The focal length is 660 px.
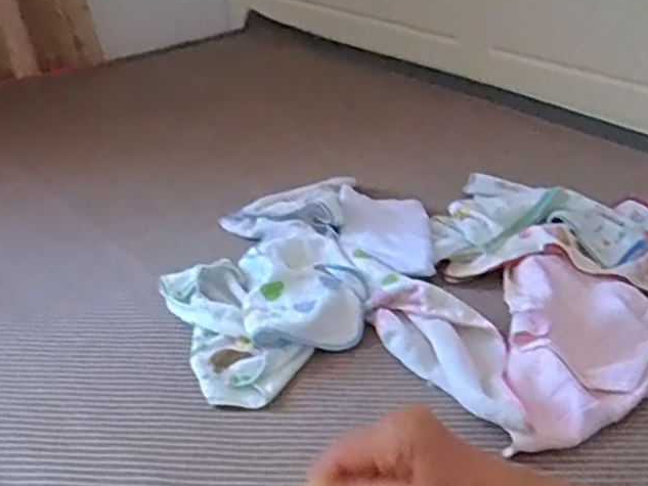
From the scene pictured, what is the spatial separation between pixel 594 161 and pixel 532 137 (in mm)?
162

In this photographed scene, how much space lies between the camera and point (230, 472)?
0.710 m

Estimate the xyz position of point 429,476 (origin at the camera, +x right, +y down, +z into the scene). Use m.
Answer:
(0.055, 0.122, 0.335)

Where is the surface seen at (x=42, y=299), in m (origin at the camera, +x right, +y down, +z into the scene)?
(-0.404, 0.083, 0.995)

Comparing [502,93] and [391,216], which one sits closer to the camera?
[391,216]

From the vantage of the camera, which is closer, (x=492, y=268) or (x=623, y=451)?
(x=623, y=451)

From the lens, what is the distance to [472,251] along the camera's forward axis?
98.7cm

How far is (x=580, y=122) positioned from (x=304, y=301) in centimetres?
89.2

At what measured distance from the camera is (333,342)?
845 mm

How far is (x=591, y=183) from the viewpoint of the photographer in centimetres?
136.5

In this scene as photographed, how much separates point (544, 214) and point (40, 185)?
3.105 feet

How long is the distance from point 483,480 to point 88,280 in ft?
2.677

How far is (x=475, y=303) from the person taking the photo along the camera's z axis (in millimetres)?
935

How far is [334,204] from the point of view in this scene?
3.508 ft

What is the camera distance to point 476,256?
3.234 feet

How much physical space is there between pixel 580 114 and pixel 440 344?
2.915 feet

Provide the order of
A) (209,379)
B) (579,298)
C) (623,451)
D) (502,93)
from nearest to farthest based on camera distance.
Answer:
(623,451) → (209,379) → (579,298) → (502,93)

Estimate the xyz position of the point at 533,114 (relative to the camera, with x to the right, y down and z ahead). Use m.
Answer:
(0.484, -0.296, 1.506)

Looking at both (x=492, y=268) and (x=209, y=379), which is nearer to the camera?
(x=209, y=379)

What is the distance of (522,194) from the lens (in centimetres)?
111.0

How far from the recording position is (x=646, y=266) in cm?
95.8

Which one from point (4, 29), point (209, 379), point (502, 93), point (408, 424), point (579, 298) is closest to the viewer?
point (408, 424)

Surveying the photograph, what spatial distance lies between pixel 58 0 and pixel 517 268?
5.063ft
